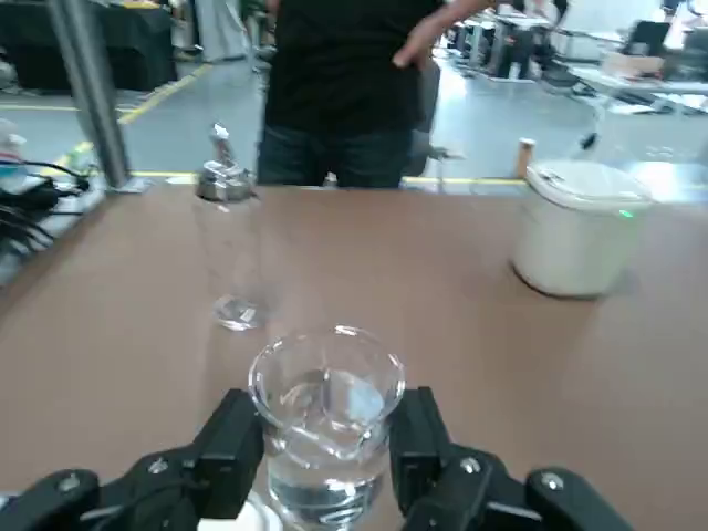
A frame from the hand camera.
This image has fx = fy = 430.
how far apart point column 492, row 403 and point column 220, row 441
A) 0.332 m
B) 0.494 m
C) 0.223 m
A)
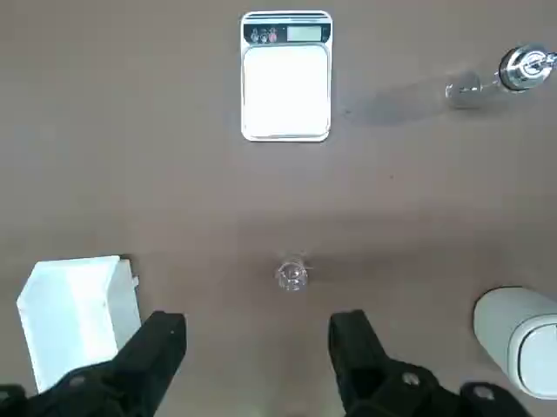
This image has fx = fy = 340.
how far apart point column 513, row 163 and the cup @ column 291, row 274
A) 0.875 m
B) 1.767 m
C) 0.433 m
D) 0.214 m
C)
